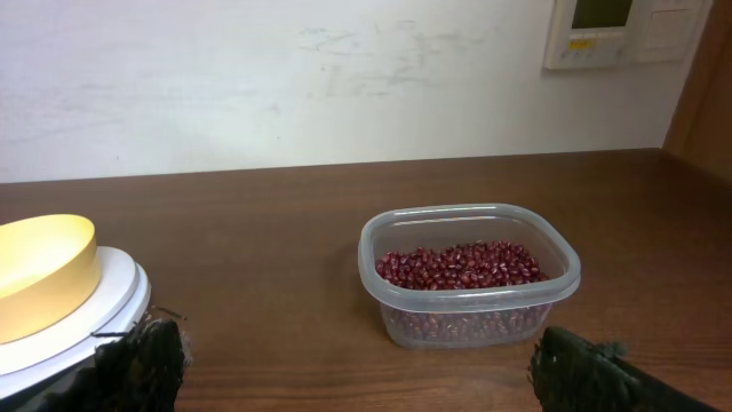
**Question:** How far apart sideways are the gripper tips and the pale-yellow bowl at <39, 296>, and in what direction? Measure in cm. Leave out the unit. Use signs: + is right.
**Answer:** -22.7

**Question:** Camera distance of the pale-yellow bowl at <39, 296>? Measure in cm. Leave out the unit.
**Answer:** 25.7

